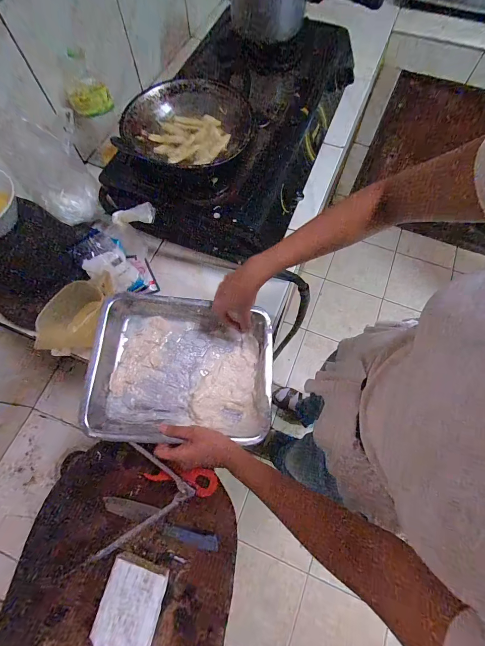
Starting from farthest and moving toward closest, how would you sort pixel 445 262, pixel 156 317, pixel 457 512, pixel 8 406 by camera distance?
pixel 445 262 > pixel 8 406 > pixel 156 317 > pixel 457 512

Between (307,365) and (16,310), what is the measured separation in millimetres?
1062

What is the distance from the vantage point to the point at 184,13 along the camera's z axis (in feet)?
2.955

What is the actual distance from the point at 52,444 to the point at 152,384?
47.0 centimetres

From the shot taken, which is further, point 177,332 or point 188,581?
point 177,332

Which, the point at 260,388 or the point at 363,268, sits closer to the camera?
the point at 260,388

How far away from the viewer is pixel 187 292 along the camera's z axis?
63.2 cm

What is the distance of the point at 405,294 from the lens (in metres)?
1.428

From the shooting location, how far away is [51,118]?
64.0 cm

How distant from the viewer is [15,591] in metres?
0.426

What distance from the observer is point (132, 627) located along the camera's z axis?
1.253 feet

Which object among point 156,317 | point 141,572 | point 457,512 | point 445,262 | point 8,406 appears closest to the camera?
point 457,512

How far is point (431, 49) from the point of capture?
98.1 cm

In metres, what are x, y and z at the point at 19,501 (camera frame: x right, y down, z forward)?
(-0.542, 0.434, 0.726)

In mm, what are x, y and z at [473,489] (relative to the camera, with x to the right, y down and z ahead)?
(132, 95, 171)

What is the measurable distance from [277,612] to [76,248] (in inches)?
52.68

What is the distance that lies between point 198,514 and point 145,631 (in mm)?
140

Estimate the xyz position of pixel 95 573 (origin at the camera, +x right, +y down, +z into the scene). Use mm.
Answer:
(-212, 360, 429)

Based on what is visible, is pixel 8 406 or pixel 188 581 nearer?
pixel 188 581

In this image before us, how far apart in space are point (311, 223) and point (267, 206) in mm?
216

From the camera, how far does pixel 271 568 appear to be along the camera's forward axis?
1112 millimetres

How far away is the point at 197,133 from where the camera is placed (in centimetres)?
57.7

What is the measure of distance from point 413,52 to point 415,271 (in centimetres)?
81.9
